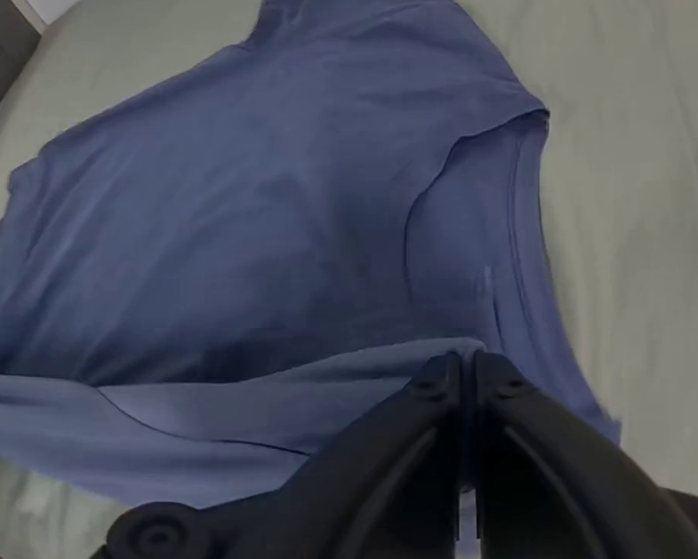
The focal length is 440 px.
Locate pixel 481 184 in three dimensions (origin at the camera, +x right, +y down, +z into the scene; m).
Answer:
(0.076, -0.054, 0.239)

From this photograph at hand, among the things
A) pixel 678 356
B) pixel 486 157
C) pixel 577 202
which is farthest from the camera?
pixel 486 157

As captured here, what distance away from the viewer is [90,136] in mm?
457

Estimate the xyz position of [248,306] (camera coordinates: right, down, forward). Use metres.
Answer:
(-0.063, 0.018, 0.276)

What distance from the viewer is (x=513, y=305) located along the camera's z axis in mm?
209

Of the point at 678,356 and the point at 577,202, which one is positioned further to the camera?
the point at 577,202

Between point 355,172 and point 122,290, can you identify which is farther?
point 122,290

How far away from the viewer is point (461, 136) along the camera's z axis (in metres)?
0.252

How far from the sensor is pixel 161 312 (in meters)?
0.308

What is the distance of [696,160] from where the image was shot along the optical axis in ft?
0.614

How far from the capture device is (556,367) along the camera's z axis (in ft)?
0.620

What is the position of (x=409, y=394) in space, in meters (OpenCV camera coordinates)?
(0.012, 0.025, 0.095)

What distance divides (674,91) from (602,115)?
0.183ft

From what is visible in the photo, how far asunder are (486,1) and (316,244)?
241mm

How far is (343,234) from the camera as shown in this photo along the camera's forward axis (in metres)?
0.264

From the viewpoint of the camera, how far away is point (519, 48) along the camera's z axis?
0.264m

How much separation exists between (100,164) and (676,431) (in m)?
0.537

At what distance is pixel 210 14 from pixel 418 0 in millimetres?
304

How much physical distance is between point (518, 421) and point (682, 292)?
0.163 metres

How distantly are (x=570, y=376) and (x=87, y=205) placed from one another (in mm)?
453

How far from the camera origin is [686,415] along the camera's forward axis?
15.7 centimetres

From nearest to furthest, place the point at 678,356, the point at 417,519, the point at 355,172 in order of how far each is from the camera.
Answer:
the point at 417,519, the point at 678,356, the point at 355,172

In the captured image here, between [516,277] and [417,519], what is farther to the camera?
[516,277]
